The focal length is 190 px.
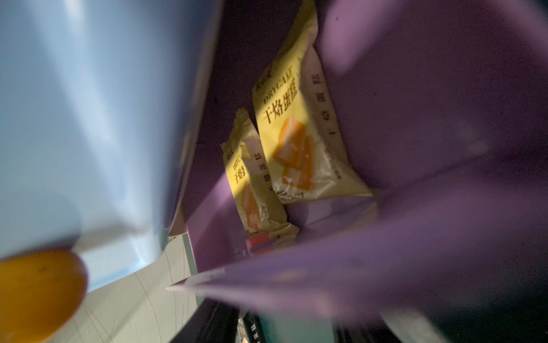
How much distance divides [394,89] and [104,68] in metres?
0.085

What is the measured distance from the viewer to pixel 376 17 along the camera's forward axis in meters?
0.068

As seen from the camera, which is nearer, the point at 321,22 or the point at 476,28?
the point at 476,28

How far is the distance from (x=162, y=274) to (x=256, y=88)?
0.608 meters

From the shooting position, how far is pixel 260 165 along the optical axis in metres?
0.132

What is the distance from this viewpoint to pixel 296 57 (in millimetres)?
89

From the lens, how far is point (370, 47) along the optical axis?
73 millimetres

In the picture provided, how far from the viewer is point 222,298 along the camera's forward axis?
8.1 centimetres

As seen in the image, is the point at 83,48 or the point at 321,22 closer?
the point at 83,48

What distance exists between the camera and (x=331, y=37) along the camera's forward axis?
8.6cm

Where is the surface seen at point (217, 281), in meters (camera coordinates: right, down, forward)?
(-0.028, 0.050, 0.090)

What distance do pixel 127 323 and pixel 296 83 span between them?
667 mm

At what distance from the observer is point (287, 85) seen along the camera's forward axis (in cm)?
9.4

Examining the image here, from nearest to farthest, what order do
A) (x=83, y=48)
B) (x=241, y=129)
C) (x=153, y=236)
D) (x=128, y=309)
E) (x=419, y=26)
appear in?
(x=83, y=48)
(x=419, y=26)
(x=153, y=236)
(x=241, y=129)
(x=128, y=309)

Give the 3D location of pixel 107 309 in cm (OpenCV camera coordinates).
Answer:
(-41.1, 31.8, 46.4)

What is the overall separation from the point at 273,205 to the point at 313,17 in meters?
0.095

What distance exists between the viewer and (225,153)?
15.0 centimetres
